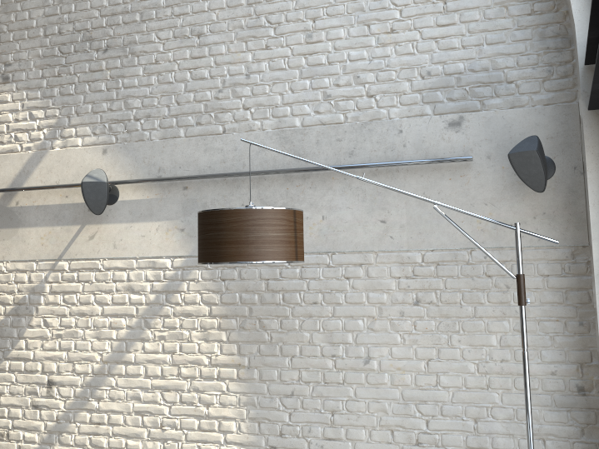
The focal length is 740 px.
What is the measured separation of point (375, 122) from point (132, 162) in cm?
170

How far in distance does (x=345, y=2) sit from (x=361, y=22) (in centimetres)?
17

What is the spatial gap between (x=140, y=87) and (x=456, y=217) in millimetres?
2309

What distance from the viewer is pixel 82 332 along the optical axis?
16.6ft

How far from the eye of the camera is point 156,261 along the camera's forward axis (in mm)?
4880

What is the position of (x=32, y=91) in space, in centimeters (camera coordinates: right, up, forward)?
(-195, 98, 530)

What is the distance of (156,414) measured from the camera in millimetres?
4830

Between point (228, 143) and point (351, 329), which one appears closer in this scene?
point (351, 329)

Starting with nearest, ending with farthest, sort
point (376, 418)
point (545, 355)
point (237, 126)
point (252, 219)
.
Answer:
point (252, 219), point (545, 355), point (376, 418), point (237, 126)

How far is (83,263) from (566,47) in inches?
133

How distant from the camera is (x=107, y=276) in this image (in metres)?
5.00

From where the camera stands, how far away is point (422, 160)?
4277 mm

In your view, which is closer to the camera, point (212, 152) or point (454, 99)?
point (454, 99)

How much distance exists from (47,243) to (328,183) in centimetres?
210

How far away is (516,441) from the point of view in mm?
4100

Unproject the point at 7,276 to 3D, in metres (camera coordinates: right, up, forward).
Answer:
(-2.10, -0.37, 5.27)

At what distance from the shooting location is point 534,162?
384 cm

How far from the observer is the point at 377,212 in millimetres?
4401

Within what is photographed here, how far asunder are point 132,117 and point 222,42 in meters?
0.82

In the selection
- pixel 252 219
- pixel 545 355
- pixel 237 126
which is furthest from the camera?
pixel 237 126

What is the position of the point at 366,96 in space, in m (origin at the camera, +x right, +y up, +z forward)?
(0.41, 0.78, 4.47)

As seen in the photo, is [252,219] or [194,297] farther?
[194,297]

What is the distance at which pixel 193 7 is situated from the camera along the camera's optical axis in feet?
16.0
